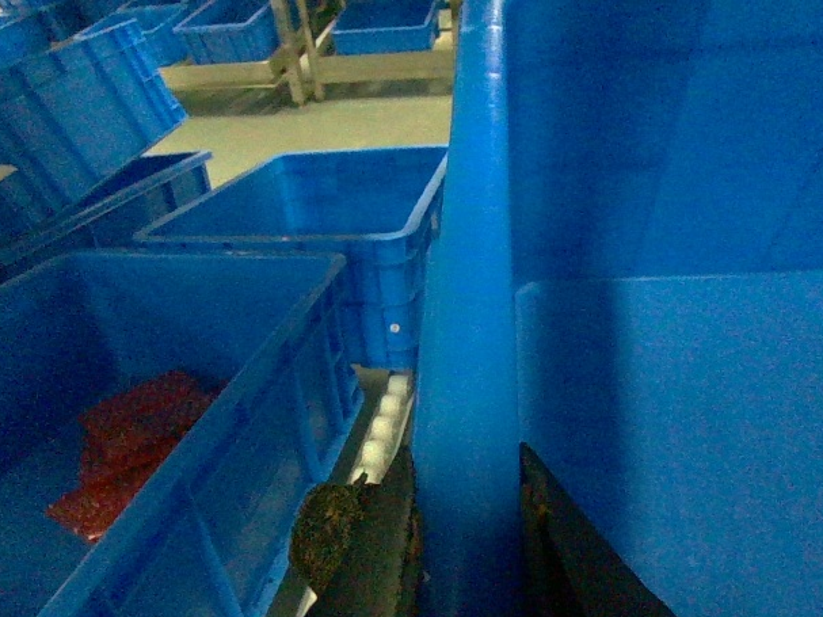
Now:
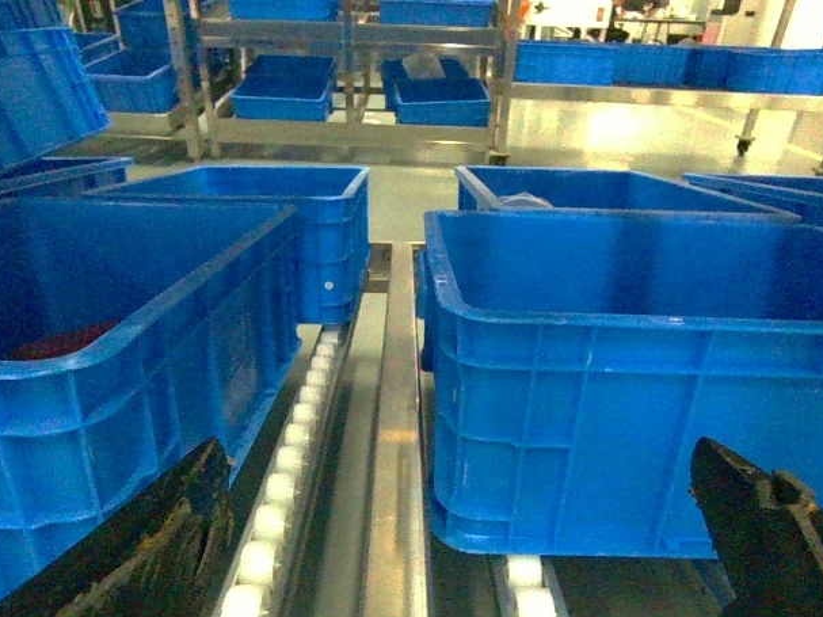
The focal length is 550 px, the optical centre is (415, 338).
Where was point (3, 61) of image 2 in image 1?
[63, 81]
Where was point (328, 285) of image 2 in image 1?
[394, 328]
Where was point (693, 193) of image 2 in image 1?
out of view
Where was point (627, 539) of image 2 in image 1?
out of view
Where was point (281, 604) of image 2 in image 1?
out of view
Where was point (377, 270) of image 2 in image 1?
hidden
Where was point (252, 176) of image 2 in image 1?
[331, 165]
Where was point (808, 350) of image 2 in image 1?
out of view
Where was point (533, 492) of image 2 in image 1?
out of view
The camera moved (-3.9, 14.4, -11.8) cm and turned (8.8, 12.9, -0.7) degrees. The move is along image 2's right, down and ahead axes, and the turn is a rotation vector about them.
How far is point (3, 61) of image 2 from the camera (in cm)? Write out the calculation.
Same point in image 1: (63, 81)
Lens distortion: small
Corrected for the turn = (63, 81) rotated by (-8.8, -12.9, 0.7) degrees = (-108, 135)
Disparity in x = -108 − 3 = -111 px
Pixels from centre = -108 − 415 = -523 px
Depth = (focal length × move right − pixels from centre × move ahead) ÷ disparity = (550 × (-3.9) − (-523) × (-11.8)) ÷ (-111) = (-2145 − 6171.4) ÷ (-111) = -8316.4 ÷ (-111) = 74.9 cm
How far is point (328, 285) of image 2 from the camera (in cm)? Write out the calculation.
Same point in image 1: (394, 328)
Lens distortion: small
Corrected for the turn = (394, 328) rotated by (-8.8, -12.9, 0.7) degrees = (265, 413)
Disparity in y = 413 − 285 = 128 px
Pixels from centre = 413 − 338 = 75 px
Depth = (focal length × move down − pixels from centre × move ahead) ÷ disparity = (550 × 14.4 − 75 × (-11.8)) ÷ 128 = (7920 − (-885)) ÷ 128 = 8805 ÷ 128 = 68.8 cm
